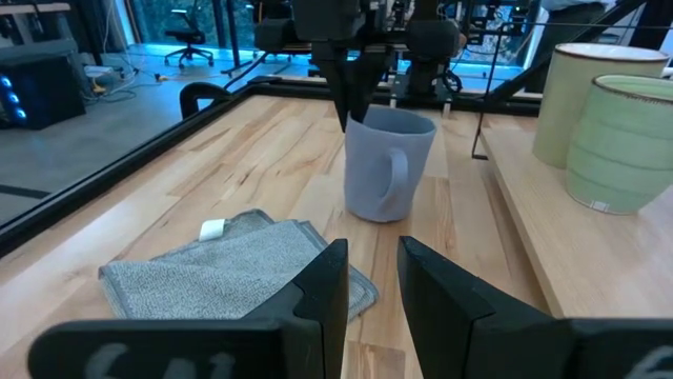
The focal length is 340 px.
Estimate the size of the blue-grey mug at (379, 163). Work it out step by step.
Actual size ≈ 12.1 cm
Edge pixels: (363, 218), (397, 108)
Size in the image = √((397 − 363)² + (218 − 108)²) = 115 px
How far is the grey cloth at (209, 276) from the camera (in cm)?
26.9
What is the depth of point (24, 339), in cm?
23.7
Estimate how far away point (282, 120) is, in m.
0.628
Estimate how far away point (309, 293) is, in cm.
6.9
